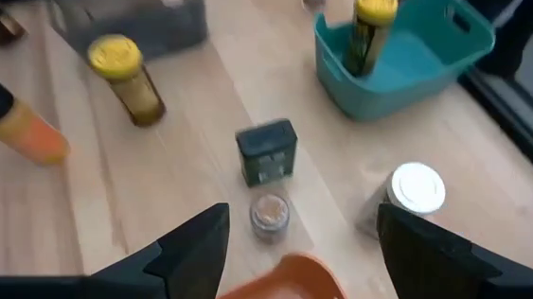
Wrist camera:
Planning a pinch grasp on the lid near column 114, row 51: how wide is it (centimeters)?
The lid near column 114, row 51: about 5.2 cm.

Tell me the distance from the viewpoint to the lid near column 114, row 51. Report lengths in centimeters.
Roughly 31.4 cm.

